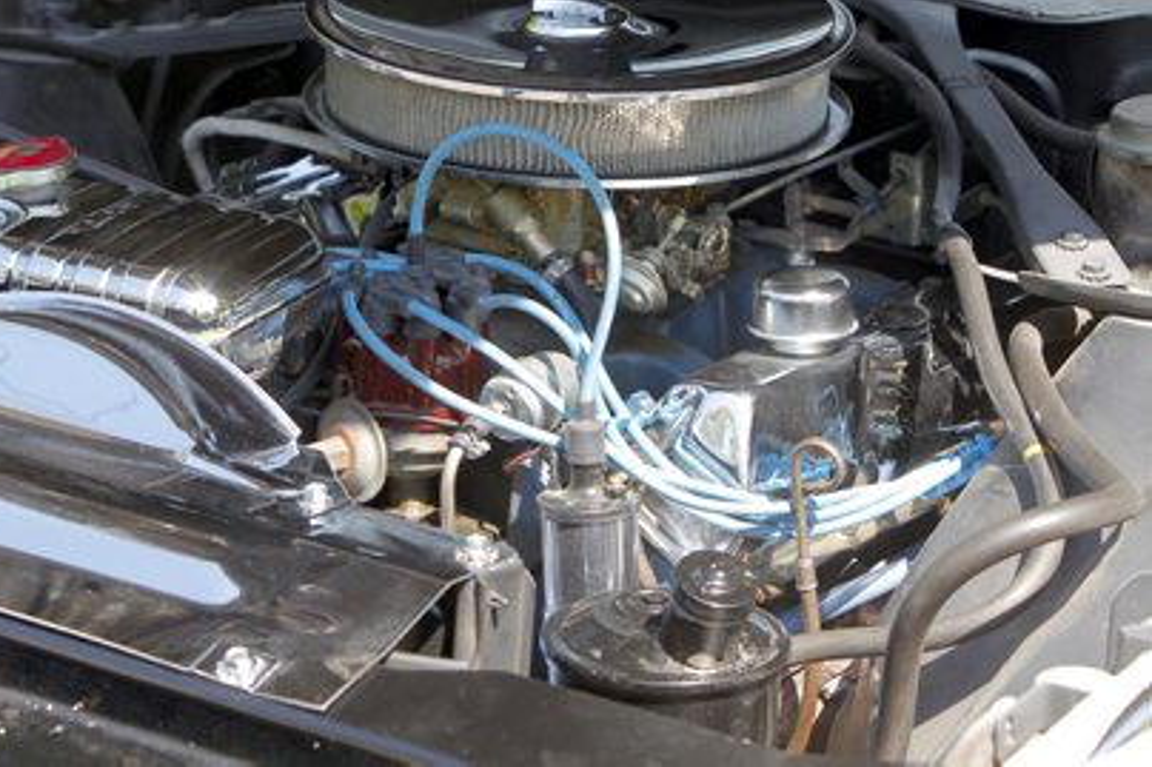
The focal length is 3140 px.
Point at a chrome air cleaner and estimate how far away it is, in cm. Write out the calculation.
Location: (583, 61)
Edge pixels: (326, 49), (828, 72)
Size in pixels = √((828 − 326)² + (72 − 49)²) = 503 px
Physical size ≈ 32.8 cm
Distance = focal length × physical size / size in pixels = 3140 × 32.8 / 503 = 204.8 cm
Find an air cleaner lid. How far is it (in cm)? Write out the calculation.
Location: (577, 15)
Edge pixels: (309, 9), (845, 27)
Size in pixels = √((845 − 309)² + (27 − 9)²) = 536 px
Physical size ≈ 35.7 cm
Distance = focal length × physical size / size in pixels = 3140 × 35.7 / 536 = 209.1 cm
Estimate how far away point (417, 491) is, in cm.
199.8
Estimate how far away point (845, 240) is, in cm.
211.8
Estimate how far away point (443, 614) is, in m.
1.737
